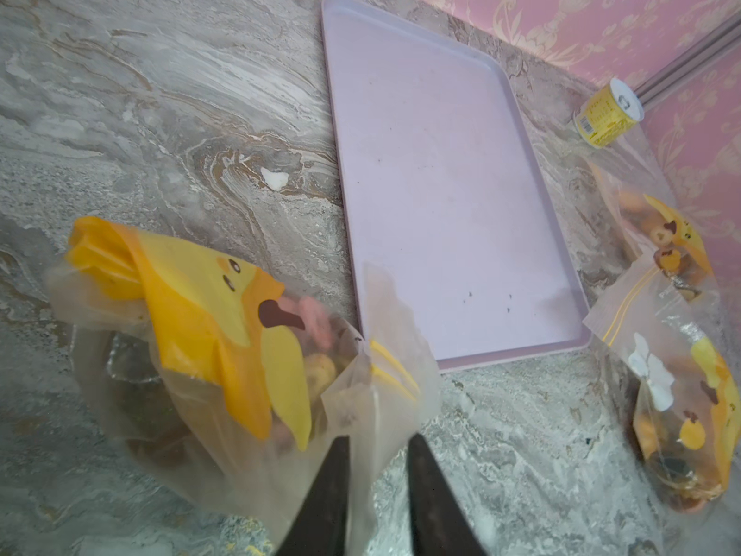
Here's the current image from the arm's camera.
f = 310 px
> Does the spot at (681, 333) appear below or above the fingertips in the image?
above
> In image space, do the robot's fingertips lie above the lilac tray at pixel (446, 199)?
no
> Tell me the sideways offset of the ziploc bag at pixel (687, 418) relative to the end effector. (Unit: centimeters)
right by 27.4cm
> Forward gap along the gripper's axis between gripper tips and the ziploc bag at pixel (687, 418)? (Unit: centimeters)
approximately 13.0cm
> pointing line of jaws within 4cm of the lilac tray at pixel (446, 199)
no
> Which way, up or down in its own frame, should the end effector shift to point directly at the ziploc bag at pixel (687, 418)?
down
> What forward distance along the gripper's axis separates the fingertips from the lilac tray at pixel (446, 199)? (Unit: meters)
approximately 0.252m
